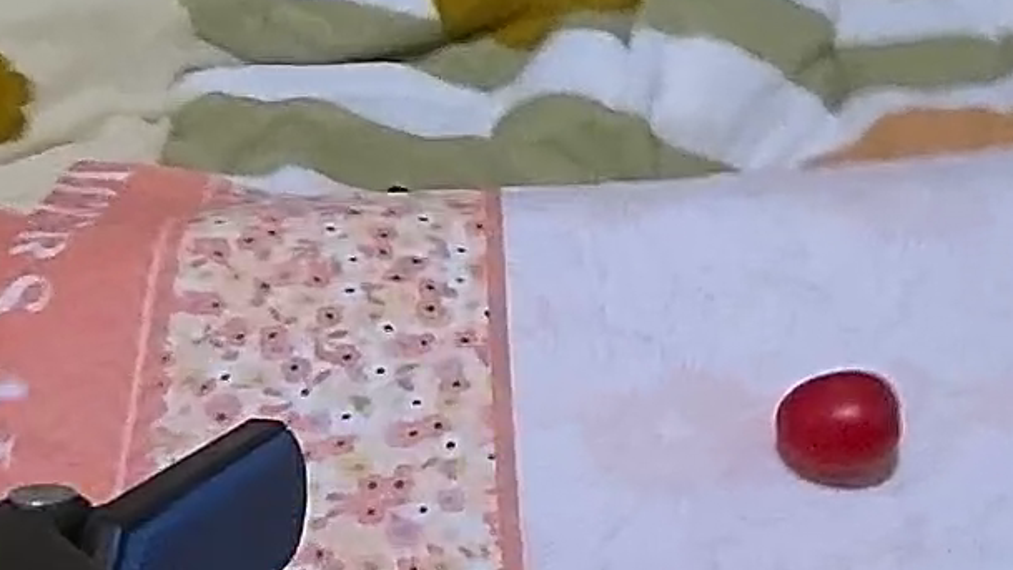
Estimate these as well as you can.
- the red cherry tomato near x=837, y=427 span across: 0.03 m.
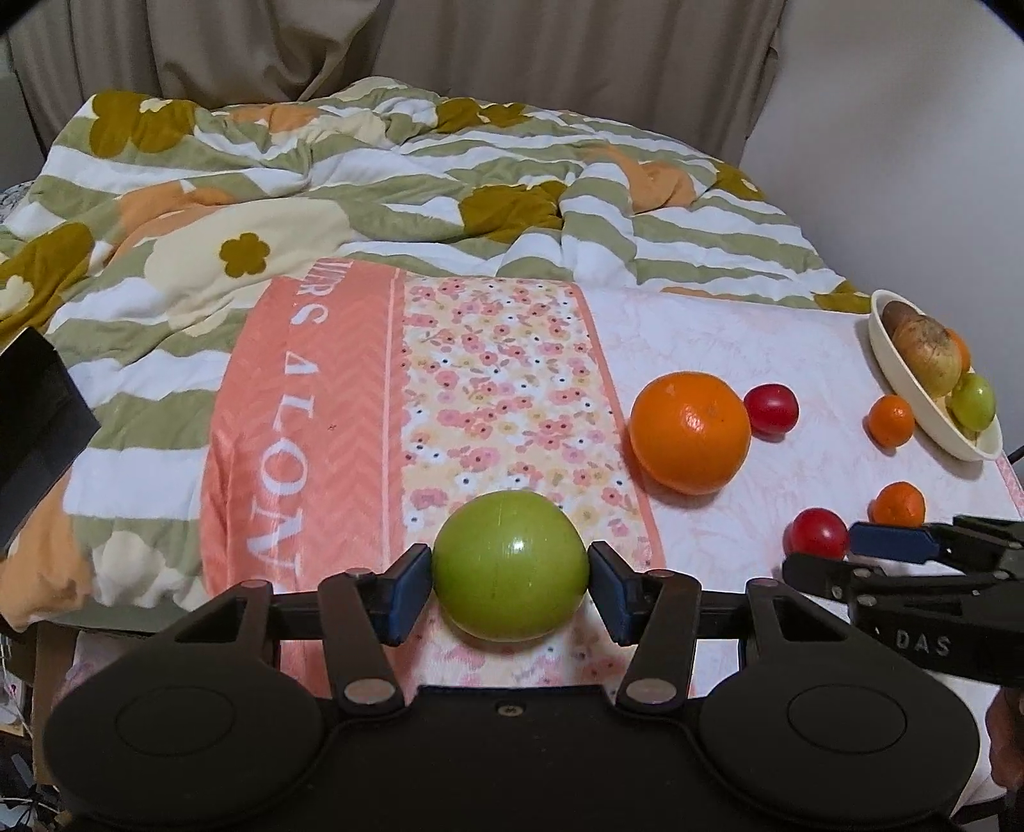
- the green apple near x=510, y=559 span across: 0.05 m.
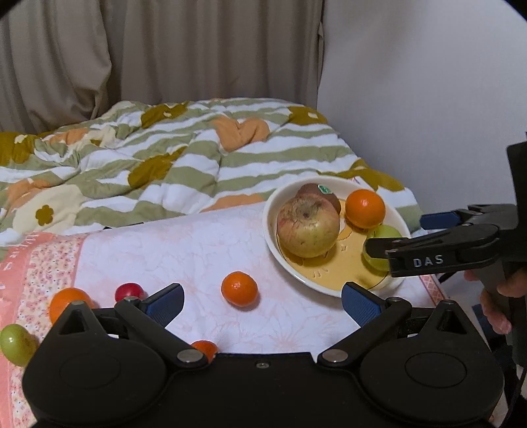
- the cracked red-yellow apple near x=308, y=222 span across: 0.07 m.
